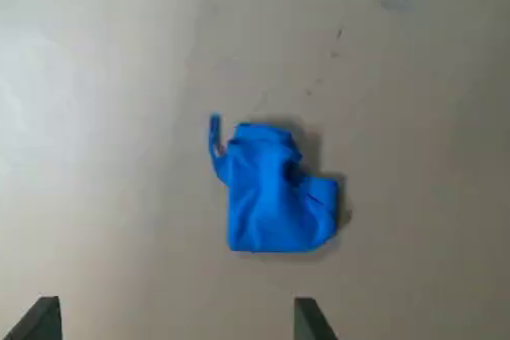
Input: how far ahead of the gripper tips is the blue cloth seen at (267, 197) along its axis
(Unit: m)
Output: Still 0.244m.
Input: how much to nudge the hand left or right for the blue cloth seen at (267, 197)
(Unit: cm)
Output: 7.4cm to the right to line up with the blue cloth seen at (267, 197).
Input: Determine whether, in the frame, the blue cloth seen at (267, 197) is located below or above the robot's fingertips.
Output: In the frame, the blue cloth seen at (267, 197) is above the robot's fingertips.
